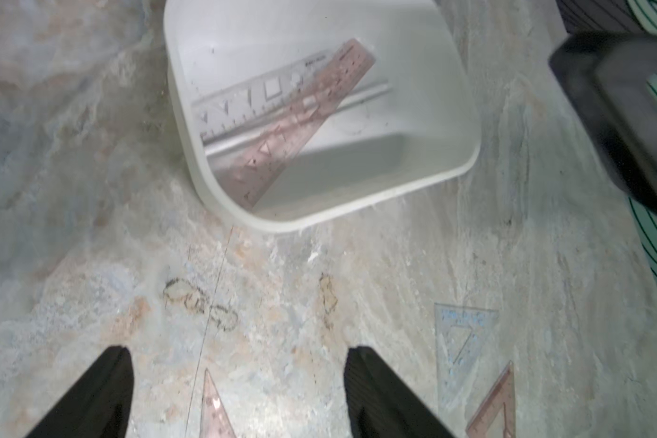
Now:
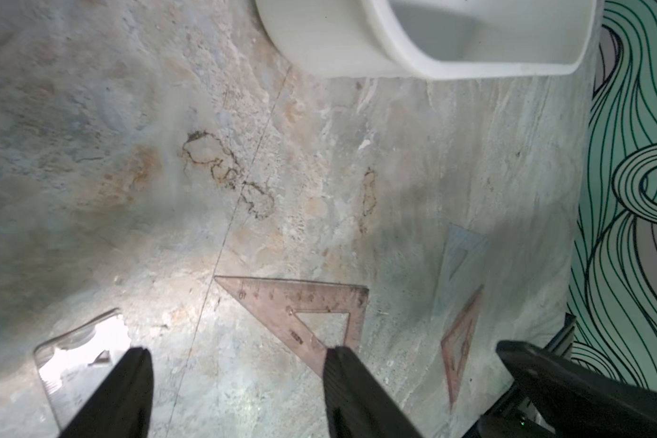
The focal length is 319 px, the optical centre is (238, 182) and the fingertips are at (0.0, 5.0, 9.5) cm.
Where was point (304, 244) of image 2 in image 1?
[271, 345]
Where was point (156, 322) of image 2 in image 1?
[156, 418]
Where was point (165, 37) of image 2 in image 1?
[145, 229]
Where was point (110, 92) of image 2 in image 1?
[115, 270]
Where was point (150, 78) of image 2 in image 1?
[138, 256]
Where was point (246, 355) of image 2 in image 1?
out of view
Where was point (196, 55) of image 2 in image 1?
[166, 234]
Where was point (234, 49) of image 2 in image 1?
[191, 223]
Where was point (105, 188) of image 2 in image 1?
[115, 328]
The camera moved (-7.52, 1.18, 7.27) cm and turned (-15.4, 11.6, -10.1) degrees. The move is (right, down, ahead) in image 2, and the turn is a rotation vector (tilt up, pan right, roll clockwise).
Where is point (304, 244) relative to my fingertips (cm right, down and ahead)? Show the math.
In image 1: (271, 345)
Lens distortion: small
With the camera's turn undone = (271, 345) rotated by (15.4, -11.6, 10.1) degrees = (187, 246)
Shift in x = 187 − 304 = -117 px
Pixels from centre = 187 − 238 = -51 px
Depth = (focal length × move right − pixels from centre × move ahead) / shift = (319 × (-7.52) − (-51) × 7.27) / (-117) = (-2398.88 − (-370.77)) / (-117) = -2028.11 / (-117) = 17.3 cm
Right of the camera ≈ 3.6 cm
Down from the camera ≈ 3.1 cm
Offset = (right, down, depth) − fingertips = (3.6, 3.1, 17.3) − (0.0, 5.0, 9.5) = (3.6, -1.9, 7.8) cm
Between the fingers? no
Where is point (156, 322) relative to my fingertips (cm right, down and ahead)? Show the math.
In image 1: (156, 418)
Lens distortion: small
With the camera's turn undone = (156, 418) rotated by (15.4, -11.6, 10.1) degrees = (68, 297)
Shift in x = 68 − 156 = -88 px
Pixels from centre = 68 − 238 = -170 px
Depth = (focal length × move right − pixels from centre × move ahead) / shift = (319 × (-7.52) − (-170) × 7.27) / (-88) = (-2398.88 − (-1235.9)) / (-88) = -1162.98 / (-88) = 13.2 cm
Right of the camera ≈ -3.4 cm
Down from the camera ≈ 5.4 cm
Offset = (right, down, depth) − fingertips = (-3.4, 5.4, 13.2) − (0.0, 5.0, 9.5) = (-3.4, 0.4, 3.7) cm
Between the fingers? no
